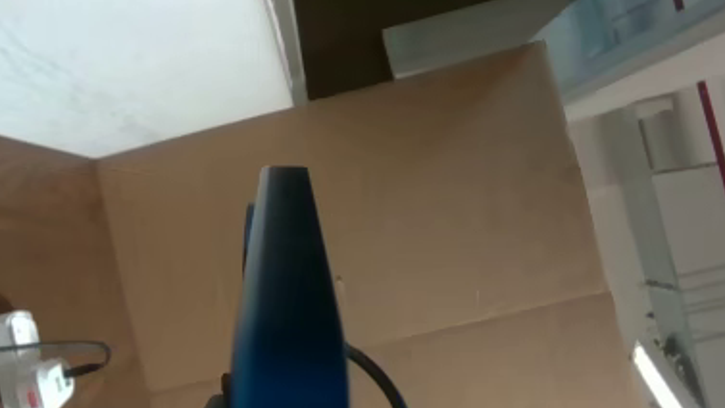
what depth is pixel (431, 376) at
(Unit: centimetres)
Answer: 102.1
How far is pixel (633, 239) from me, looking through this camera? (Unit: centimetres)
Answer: 357.7
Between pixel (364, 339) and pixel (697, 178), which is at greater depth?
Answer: pixel (697, 178)
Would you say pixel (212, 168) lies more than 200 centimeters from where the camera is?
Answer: no
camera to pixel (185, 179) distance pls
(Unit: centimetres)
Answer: 101.9
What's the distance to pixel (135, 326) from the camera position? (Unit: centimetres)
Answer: 101.3
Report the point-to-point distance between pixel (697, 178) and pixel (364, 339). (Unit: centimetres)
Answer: 242.8
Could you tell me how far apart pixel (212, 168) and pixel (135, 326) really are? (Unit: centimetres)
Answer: 29.7
